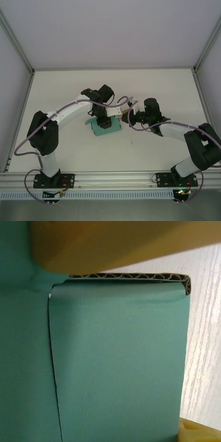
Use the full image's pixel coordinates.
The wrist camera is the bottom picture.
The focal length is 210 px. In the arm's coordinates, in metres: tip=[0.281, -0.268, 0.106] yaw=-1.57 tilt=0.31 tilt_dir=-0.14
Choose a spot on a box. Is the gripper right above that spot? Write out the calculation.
Box: at (117, 376)
Going straight down, the gripper lands at: (124, 427)
Error right in the image ~ -0.004 m
Error up in the image ~ 0.031 m
Image right, in the arm's axes = (cos(yaw), sin(yaw)) = (cos(-1.57), sin(-1.57)) = (0.001, -1.000)
Image up, in the arm's axes = (-sin(yaw), cos(yaw)) = (1.000, 0.001)
Move = error right * image right + error up * image up = -0.004 * (0.001, -1.000) + 0.031 * (1.000, 0.001) = (0.031, 0.004) m
New position = tip + move = (0.281, -0.268) + (0.031, 0.004) = (0.312, -0.264) m
Distance to move = sqrt(0.031**2 + 0.004**2) = 0.031 m
Lined up (within 0.02 m)? 0.031 >= 0.02, so no
